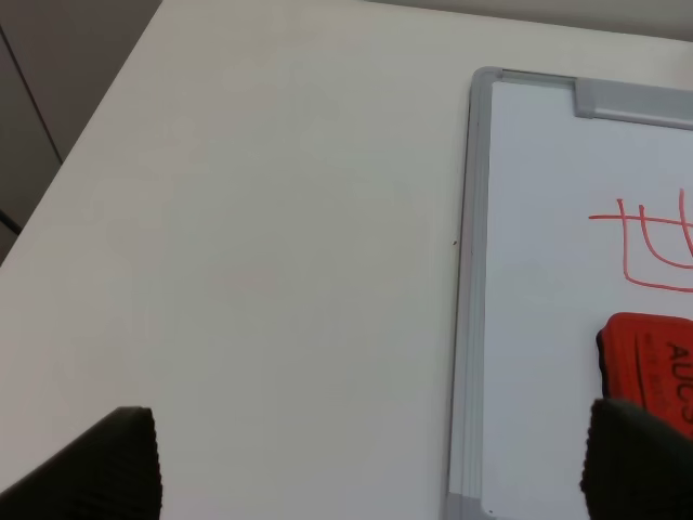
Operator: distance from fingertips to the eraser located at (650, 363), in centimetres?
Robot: Around 30.2 centimetres.
